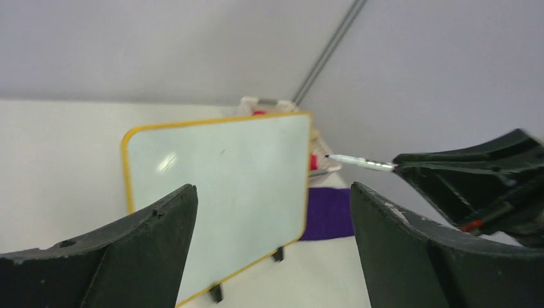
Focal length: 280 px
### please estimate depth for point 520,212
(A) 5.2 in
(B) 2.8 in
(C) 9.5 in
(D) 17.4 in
(C) 9.5 in

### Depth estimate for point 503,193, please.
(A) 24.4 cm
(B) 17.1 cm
(A) 24.4 cm

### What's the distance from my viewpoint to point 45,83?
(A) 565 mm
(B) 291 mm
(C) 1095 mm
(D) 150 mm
(A) 565 mm

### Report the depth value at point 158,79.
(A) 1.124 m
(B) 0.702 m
(B) 0.702 m

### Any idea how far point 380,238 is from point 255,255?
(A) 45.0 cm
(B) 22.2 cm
(A) 45.0 cm

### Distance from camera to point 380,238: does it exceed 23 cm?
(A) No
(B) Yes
(A) No

